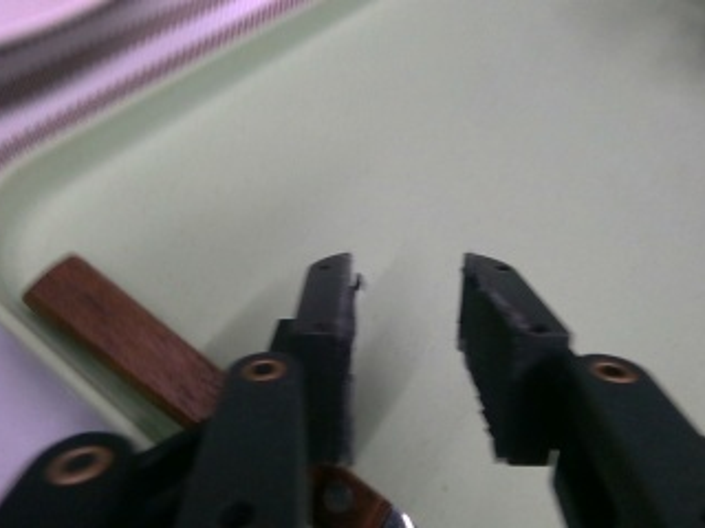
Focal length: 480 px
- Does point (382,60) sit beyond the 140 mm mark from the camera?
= Yes
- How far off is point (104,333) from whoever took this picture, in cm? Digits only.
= 11.4
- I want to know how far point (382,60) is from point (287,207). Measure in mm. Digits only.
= 91
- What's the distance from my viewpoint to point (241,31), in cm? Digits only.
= 20.0
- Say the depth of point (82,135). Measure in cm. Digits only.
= 14.2
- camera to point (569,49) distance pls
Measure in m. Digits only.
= 0.239
